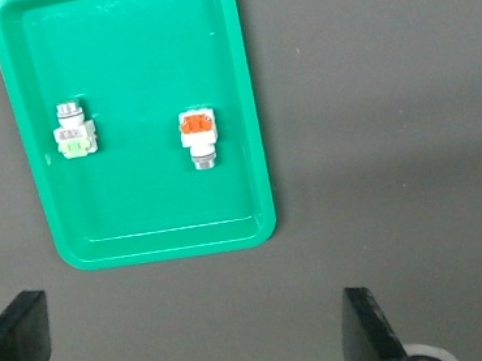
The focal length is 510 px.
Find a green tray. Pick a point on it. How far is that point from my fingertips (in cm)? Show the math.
Where the fingertips would meet: pixel (197, 322), depth ~ 16.4 cm
Green tray: pixel (137, 41), depth ~ 55.5 cm
Forward = object depth - fingertip depth = 55.5 - 16.4 = 39.1 cm
Right of the fingertips ~ -9.1 cm
Down from the fingertips ~ -16.2 cm
Total distance = sqrt(forward**2 + right**2 + down**2) = sqrt(39.1**2 + (-9.1)**2 + (-16.2)**2) = 43.3 cm
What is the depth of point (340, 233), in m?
0.597
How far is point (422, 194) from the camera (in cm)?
57.7
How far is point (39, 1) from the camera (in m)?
0.541
